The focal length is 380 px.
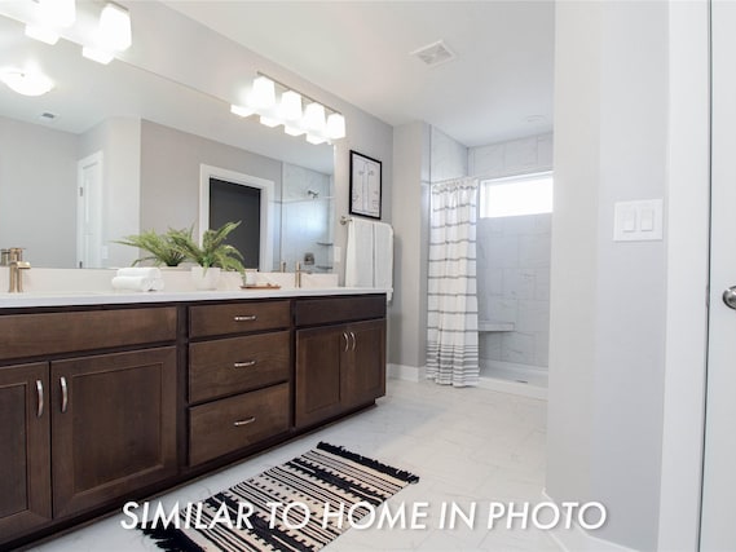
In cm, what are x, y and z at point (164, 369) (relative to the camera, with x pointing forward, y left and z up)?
(148, 80, -36)

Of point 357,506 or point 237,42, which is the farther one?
point 237,42

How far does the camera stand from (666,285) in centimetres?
110

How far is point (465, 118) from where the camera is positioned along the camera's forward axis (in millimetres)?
3442

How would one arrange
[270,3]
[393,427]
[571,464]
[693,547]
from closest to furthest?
[693,547] < [571,464] < [270,3] < [393,427]

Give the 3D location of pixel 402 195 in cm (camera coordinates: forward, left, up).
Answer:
(358, -33, 75)

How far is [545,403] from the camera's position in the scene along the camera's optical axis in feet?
9.52

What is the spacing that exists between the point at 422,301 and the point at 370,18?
2254mm

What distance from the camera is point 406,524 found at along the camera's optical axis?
1.42 meters

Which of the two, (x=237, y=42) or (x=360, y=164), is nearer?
(x=237, y=42)

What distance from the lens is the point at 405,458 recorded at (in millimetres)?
1928

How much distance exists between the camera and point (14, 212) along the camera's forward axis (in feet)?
5.20

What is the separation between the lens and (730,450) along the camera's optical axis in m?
1.03

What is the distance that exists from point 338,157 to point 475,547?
2.64 metres

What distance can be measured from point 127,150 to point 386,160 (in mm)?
2202

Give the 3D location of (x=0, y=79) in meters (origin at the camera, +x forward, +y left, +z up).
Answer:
(1.54, 1.52, 0.81)

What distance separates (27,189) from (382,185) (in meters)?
2.50

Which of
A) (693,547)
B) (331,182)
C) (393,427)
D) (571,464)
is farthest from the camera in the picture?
(331,182)

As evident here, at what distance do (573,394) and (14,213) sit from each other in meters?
2.33

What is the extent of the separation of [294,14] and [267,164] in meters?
0.88

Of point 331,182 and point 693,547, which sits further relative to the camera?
point 331,182

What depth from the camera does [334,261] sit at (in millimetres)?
3068

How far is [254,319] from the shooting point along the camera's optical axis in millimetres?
1810
